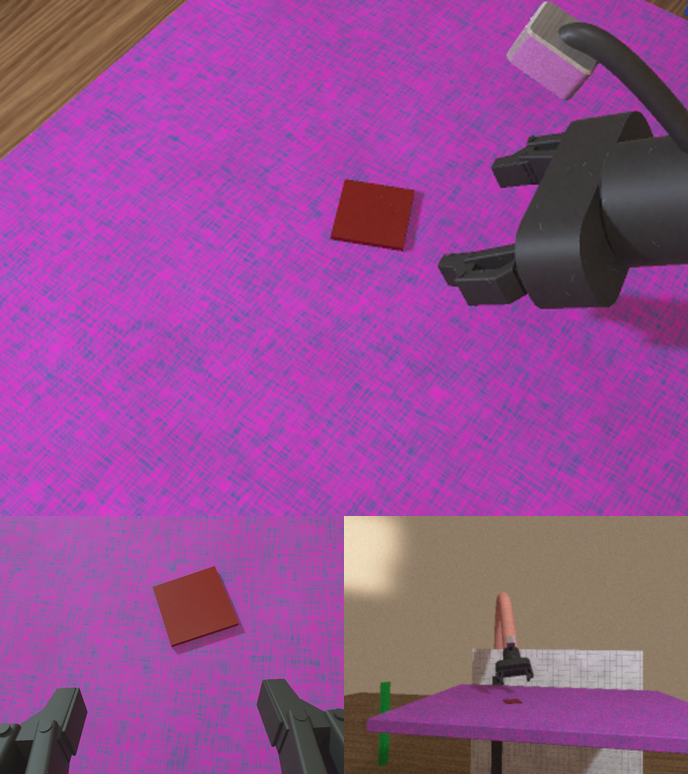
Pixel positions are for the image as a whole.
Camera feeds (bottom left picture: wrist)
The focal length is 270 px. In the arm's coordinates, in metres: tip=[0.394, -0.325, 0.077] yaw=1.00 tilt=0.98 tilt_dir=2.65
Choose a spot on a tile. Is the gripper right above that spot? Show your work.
Tile: at (194, 606)
Where the gripper would land if lowered vertically: (183, 707)
Gap right in the image ≈ 0.013 m
Gap up in the image ≈ 0.067 m
Image right, in the arm's axes = (cos(yaw), sin(yaw)) = (cos(1.00), sin(1.00)) = (0.540, 0.841)
Image up, in the arm's axes = (-sin(yaw), cos(yaw)) = (-0.841, 0.540)
Move = gap right · image right + gap up · image up = 0.013 · (0.540, 0.841) + 0.067 · (-0.841, 0.540) = (-0.049, 0.047) m
New position = tip + move = (0.394, -0.325) + (-0.049, 0.047) = (0.345, -0.278) m
Distance to move = √((-0.049)² + 0.047²) = 0.068 m
Lined up (within 0.02 m)? 0.068 ≥ 0.02, so no
